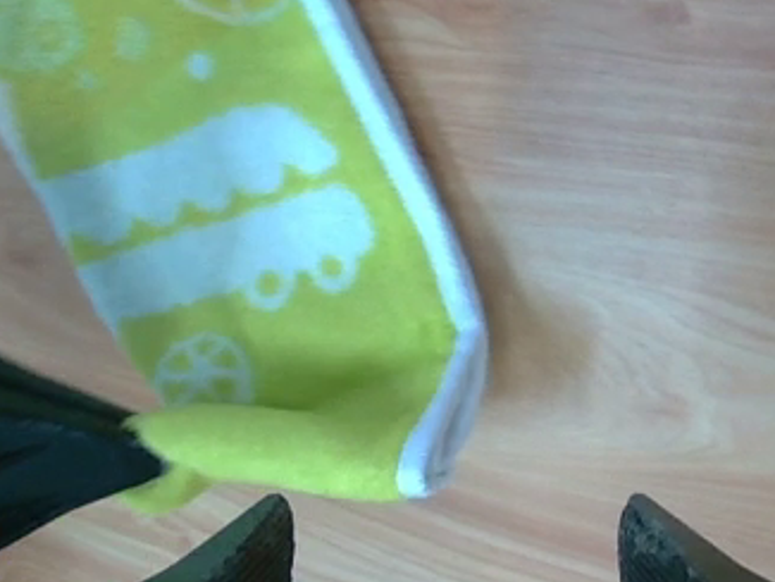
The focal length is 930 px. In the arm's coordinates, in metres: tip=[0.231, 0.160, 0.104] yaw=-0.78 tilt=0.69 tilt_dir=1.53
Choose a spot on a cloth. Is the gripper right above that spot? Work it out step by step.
Cloth: at (361, 432)
Spot straight below the gripper: (646, 351)
Gap right in the image ≈ -0.057 m
Gap up in the image ≈ -0.019 m
Image right, in the arm's axes = (cos(yaw), sin(yaw)) = (cos(-0.78), sin(-0.78)) = (0.711, -0.703)
Image up, in the arm's axes = (-sin(yaw), cos(yaw)) = (0.703, 0.711)
Move = gap right × image right + gap up × image up = -0.057 × (0.711, -0.703) + (-0.019) × (0.703, 0.711) = (-0.054, 0.027) m
Goal = tip + move = (0.231, 0.160) + (-0.054, 0.027) = (0.177, 0.187) m
Distance to move = √((-0.054)² + 0.027²) = 0.060 m
Lined up (within 0.02 m)? 0.060 ≥ 0.02, so no
